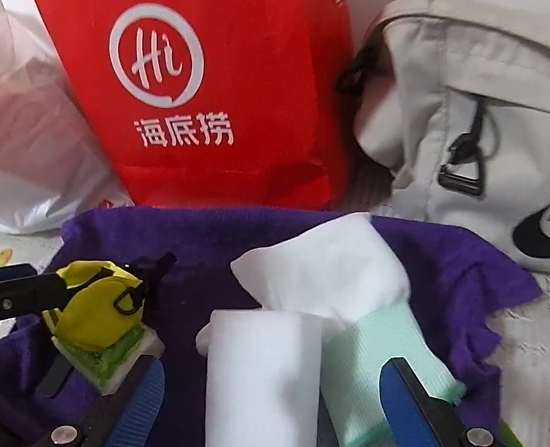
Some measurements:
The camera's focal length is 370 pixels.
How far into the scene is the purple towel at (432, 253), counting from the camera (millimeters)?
226
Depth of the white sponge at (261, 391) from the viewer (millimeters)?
152
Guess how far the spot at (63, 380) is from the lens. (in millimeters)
225
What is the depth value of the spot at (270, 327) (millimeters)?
162
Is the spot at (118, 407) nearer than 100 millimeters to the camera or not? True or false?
True
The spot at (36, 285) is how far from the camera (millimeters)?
156
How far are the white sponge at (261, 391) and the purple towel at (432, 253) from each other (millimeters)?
144
